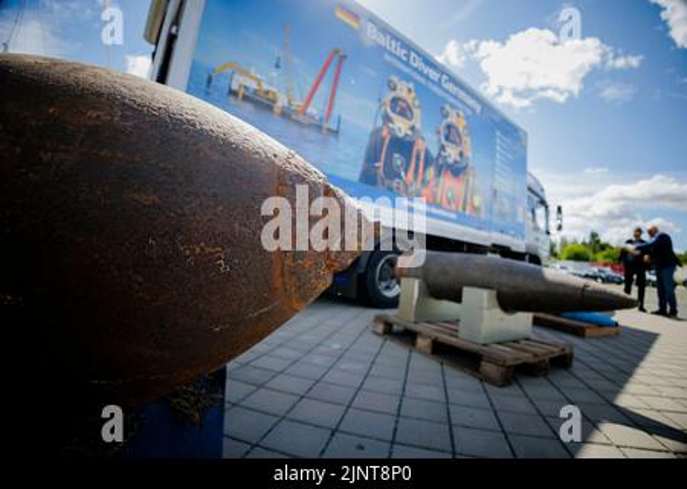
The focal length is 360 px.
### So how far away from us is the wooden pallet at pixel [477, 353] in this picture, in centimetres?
about 210.6cm

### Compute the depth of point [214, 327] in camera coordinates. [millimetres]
about 693mm

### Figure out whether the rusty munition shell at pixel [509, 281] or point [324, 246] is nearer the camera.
point [324, 246]

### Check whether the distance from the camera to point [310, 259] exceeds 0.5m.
yes

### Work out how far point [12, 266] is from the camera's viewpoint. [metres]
about 0.613m

